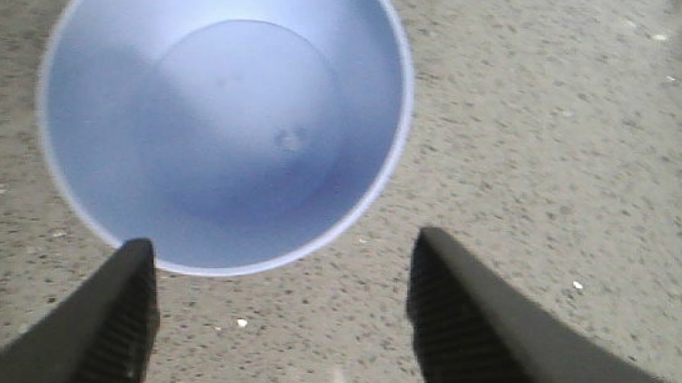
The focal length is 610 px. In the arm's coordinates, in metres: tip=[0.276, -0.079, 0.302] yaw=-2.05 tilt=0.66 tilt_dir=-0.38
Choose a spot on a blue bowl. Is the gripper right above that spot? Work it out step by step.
Blue bowl: at (225, 87)
Where the gripper would land: (319, 287)
Offset right in the image: about -0.045 m
Offset up in the image: about 0.102 m
Image right, in the arm's axes = (cos(yaw), sin(yaw)) = (cos(-2.05), sin(-2.05)) = (-0.461, -0.887)
Image up, in the arm's axes = (-sin(yaw), cos(yaw)) = (0.887, -0.461)
Move = offset right * image right + offset up * image up = -0.045 * (-0.461, -0.887) + 0.102 * (0.887, -0.461) = (0.111, -0.007) m
New position = tip + move = (0.276, -0.079) + (0.111, -0.007) = (0.387, -0.086) m
Length of the move = sqrt(0.111^2 + (-0.007)^2) = 0.111 m
Lined up (within 0.02 m)? 0.111 >= 0.02, so no
